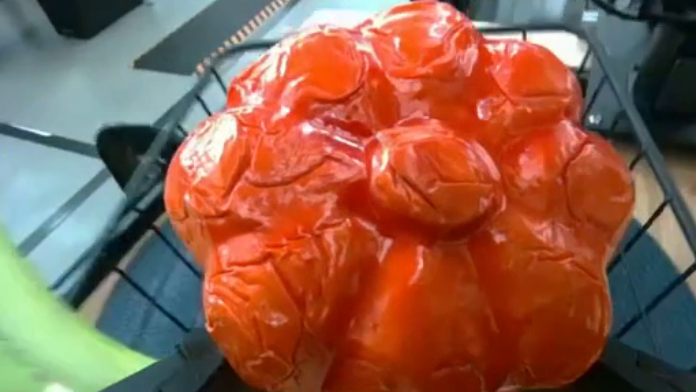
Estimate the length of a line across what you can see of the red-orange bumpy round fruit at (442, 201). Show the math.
Real size ≈ 7.0 cm
Endpoints: (208, 328), (580, 127)
Size in pixels = √((580 - 208)² + (328 - 127)²) = 423 px
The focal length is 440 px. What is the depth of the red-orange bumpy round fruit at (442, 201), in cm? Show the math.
Depth = focal length × real size / size in pixels = 440 × 7.0 / 423 = 7.3 cm
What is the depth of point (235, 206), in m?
0.07
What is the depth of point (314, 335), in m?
0.07
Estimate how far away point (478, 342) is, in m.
0.07
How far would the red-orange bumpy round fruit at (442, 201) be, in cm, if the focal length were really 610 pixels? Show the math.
Depth = focal length × real size / size in pixels = 610 × 7.0 / 423 = 10.1 cm
